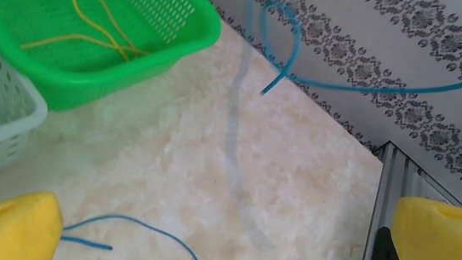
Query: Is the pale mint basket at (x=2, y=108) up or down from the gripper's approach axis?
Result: Down
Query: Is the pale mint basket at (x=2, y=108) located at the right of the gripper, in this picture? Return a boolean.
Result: False
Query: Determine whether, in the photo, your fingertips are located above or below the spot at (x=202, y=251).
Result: Above
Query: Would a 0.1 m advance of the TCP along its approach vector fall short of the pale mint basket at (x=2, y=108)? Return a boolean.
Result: True
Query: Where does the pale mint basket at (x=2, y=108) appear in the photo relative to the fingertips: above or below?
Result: Above
